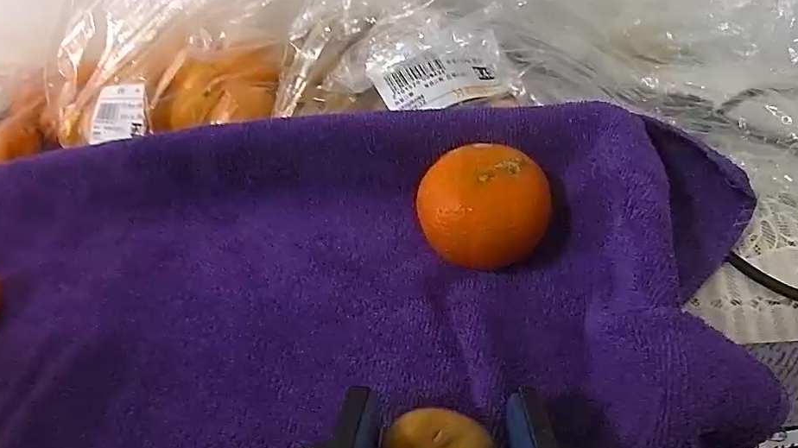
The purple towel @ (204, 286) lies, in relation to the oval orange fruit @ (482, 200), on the left side of it in the image.
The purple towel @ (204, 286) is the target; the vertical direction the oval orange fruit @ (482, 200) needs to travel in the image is down.
